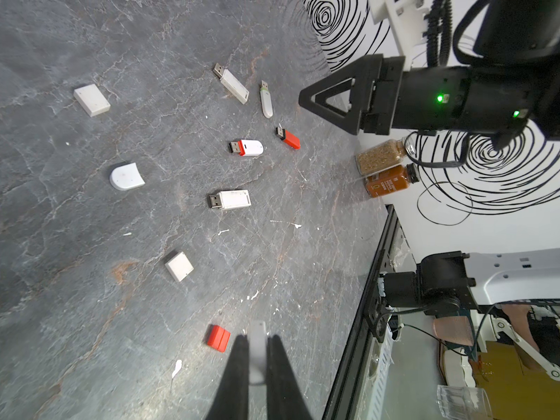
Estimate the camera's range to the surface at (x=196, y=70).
263 millimetres
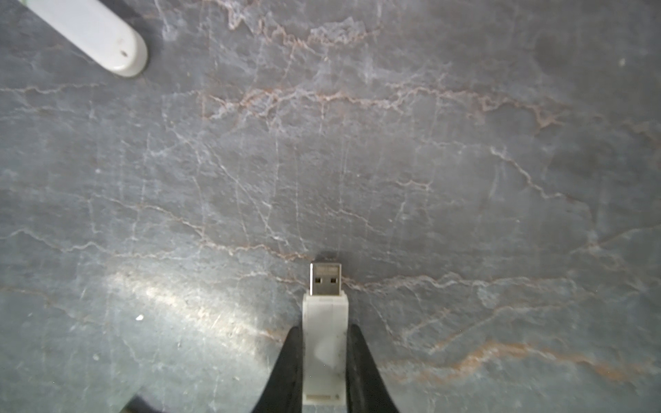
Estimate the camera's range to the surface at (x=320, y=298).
89 millimetres
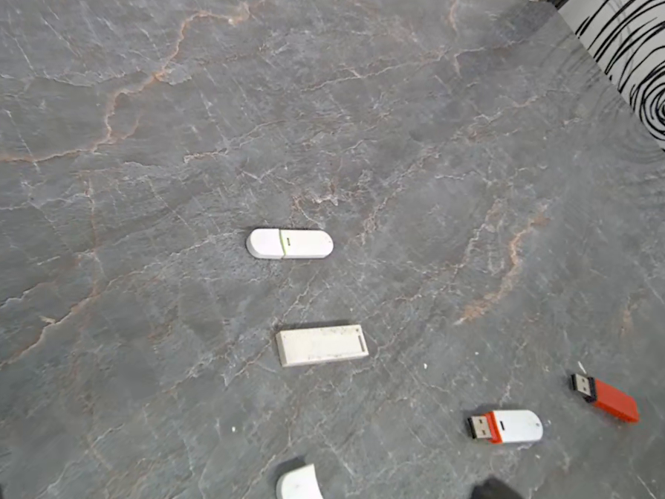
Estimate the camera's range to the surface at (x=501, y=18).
630 millimetres
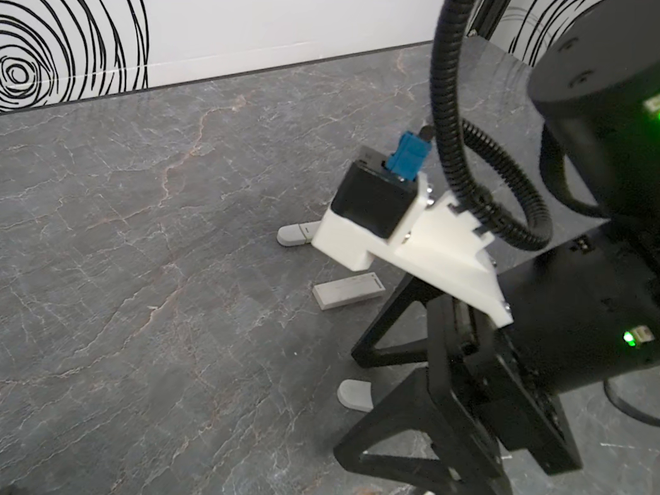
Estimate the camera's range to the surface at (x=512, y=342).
212 millimetres
